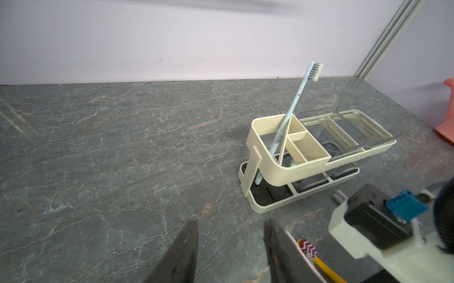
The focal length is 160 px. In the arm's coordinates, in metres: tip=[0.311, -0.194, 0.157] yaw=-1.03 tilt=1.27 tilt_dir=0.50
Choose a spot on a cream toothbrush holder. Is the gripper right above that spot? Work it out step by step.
Cream toothbrush holder: at (307, 168)
Spot straight below the gripper: (213, 271)
Offset right in the picture ≈ 0.094 m
Offset up in the picture ≈ 0.074 m
Picture right, in the arm's axes = (cos(yaw), sin(yaw)) = (cos(-1.03), sin(-1.03)) = (0.515, -0.857)
Picture up, in the arm's axes = (-sin(yaw), cos(yaw)) = (0.857, 0.515)
Move = offset right × picture right + offset up × picture up = 0.094 × (0.515, -0.857) + 0.074 × (0.857, 0.515) = (0.112, -0.042) m
New position = tip + move = (0.311, -0.194) + (0.112, -0.042) = (0.423, -0.236) m
Length of the move = √(0.112² + (-0.042)²) = 0.120 m
Lined up (within 0.02 m)? 0.120 ≥ 0.02, so no
